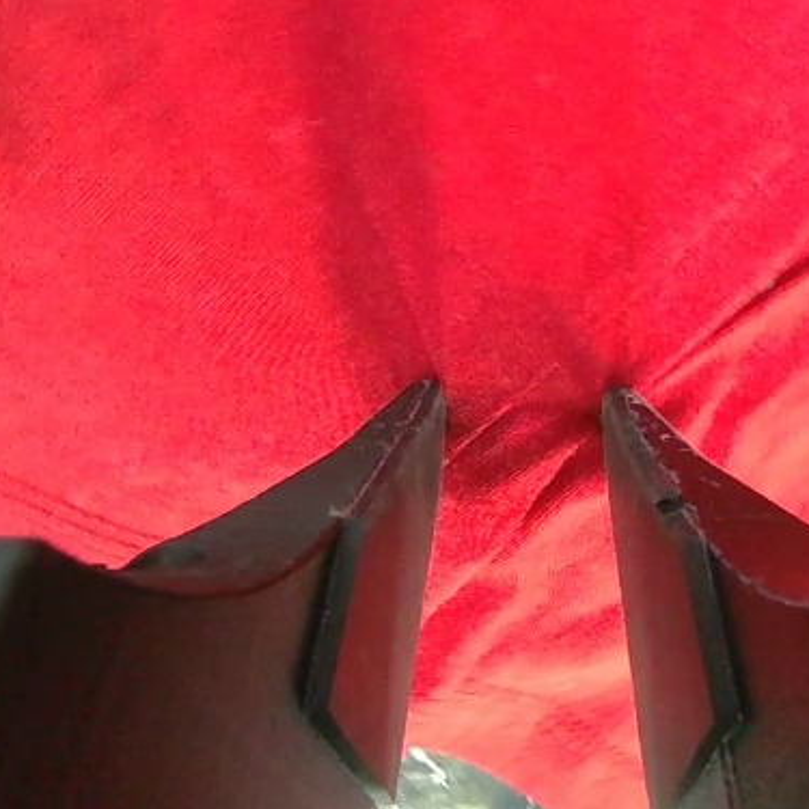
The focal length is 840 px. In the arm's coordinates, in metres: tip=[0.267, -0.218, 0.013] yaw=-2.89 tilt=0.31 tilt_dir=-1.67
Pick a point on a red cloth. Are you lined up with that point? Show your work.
Red cloth: pixel (777, 104)
Where the gripper would land: (518, 408)
Gap right in the image ≈ 0.040 m
Gap up in the image ≈ 0.053 m
Image right, in the arm's axes = (cos(yaw), sin(yaw)) = (cos(-2.89), sin(-2.89)) = (-0.969, -0.249)
Image up, in the arm's axes = (-sin(yaw), cos(yaw)) = (0.249, -0.969)
Move = gap right * image right + gap up * image up = 0.040 * (-0.969, -0.249) + 0.053 * (0.249, -0.969) = (-0.026, -0.061) m
New position = tip + move = (0.267, -0.218) + (-0.026, -0.061) = (0.241, -0.279) m
Distance to move = sqrt((-0.026)^2 + (-0.061)^2) = 0.066 m
Lined up (within 0.02 m)? 0.066 >= 0.02, so no
